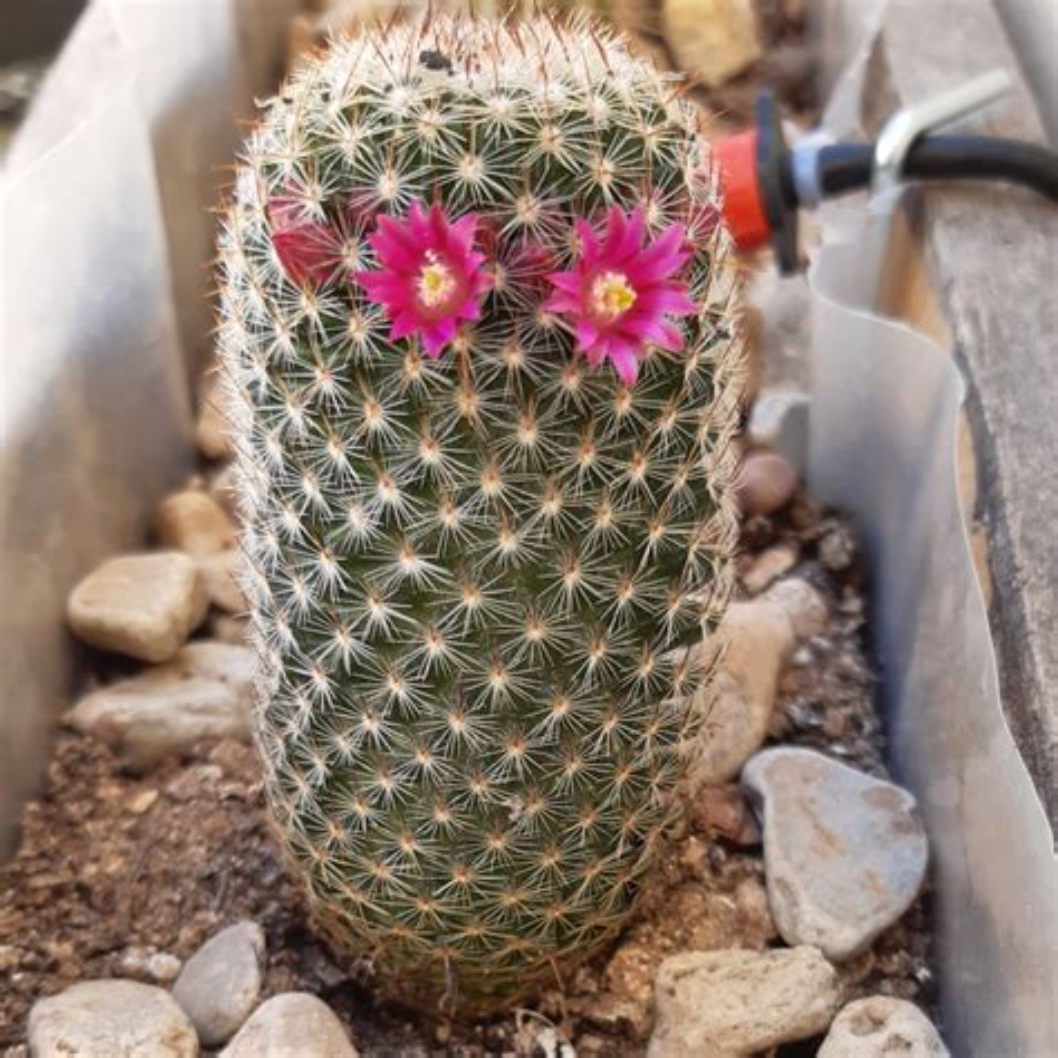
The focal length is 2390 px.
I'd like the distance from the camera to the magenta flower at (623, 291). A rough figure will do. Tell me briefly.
About 10 in.
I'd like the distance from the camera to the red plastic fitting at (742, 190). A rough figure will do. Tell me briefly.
About 15 in.
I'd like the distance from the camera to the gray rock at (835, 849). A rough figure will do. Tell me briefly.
About 12 in.
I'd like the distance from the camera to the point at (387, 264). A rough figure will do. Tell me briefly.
About 9 in.
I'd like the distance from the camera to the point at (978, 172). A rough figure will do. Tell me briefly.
About 15 in.
